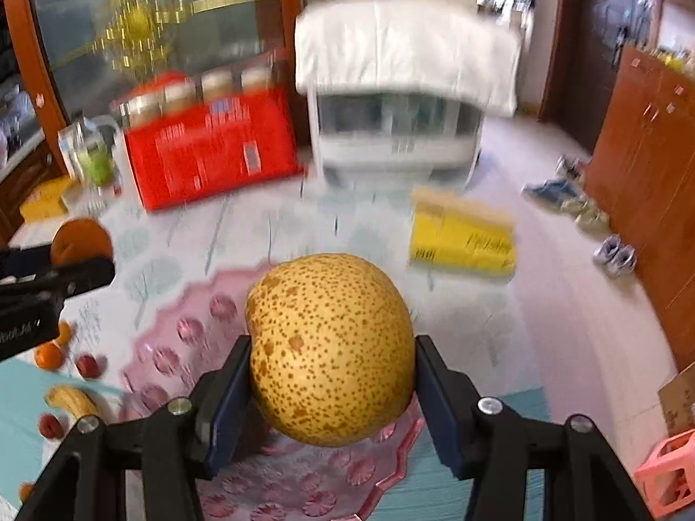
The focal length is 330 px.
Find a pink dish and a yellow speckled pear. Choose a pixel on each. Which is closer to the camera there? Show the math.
Pink dish: pixel (289, 493), depth ≈ 22.0 cm
Yellow speckled pear: pixel (333, 352), depth ≈ 9.2 cm
Comparison: 9.2 < 22.0
Closer: yellow speckled pear
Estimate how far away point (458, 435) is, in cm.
6.7
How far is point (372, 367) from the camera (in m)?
0.093
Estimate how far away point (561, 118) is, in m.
2.342
